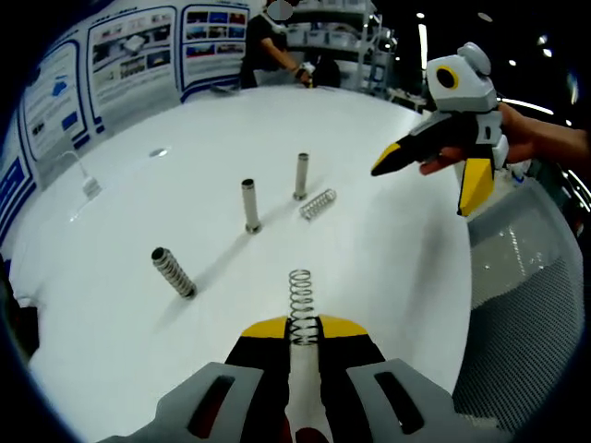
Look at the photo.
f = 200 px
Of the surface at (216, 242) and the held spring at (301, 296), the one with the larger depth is the surface at (216, 242).
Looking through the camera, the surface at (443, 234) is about 21.7 centimeters away.
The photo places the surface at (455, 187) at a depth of 32.1 centimeters.
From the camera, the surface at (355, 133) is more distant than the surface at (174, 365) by 34.6 centimeters.
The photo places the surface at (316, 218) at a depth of 21.8 centimeters.
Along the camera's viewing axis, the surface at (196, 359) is 10.6 centimeters out.
